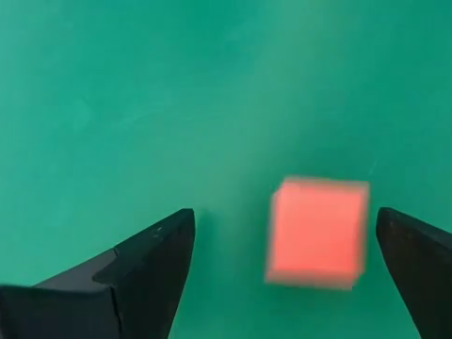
Q: Give the two-axis move, ignoring depth, that centers the gripper on the small notched red plastic block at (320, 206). Use m. Number only. Positive means left and up.
A: -0.012, +0.009
